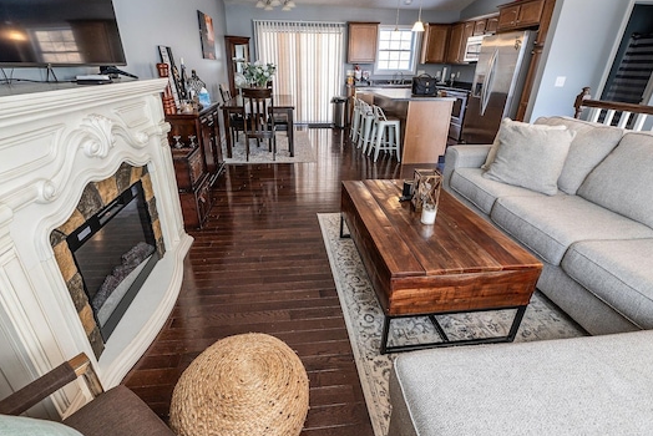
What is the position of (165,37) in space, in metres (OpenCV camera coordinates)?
(-1.54, -1.72, 2.82)

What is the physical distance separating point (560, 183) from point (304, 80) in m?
5.90

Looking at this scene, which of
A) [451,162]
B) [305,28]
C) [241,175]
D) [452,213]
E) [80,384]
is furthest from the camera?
[305,28]

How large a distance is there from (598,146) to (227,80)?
20.0 ft

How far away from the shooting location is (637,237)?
5.61 ft

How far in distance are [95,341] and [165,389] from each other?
1.22 ft

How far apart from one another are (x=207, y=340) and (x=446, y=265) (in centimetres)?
124

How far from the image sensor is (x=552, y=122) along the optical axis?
2.62 metres

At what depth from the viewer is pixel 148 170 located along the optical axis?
1.92 m

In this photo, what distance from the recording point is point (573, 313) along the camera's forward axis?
1687 millimetres

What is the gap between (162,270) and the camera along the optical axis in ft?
6.55

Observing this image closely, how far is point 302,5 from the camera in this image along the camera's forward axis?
627 centimetres

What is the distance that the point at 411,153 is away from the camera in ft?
14.8

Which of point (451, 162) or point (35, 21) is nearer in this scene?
point (35, 21)

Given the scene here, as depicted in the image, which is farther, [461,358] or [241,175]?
[241,175]

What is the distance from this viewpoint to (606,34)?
3583 mm

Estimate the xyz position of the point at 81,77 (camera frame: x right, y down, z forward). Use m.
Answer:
(-1.21, -0.70, 1.46)

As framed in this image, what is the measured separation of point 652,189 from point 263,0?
5.15 meters

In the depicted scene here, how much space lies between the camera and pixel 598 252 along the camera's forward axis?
155 centimetres

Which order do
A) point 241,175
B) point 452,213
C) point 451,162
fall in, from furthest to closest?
point 241,175 > point 451,162 > point 452,213

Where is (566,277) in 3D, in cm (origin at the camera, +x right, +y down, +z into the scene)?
(130, 32, 171)

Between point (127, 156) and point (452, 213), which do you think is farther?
point (452, 213)

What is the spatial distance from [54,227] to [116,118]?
647mm
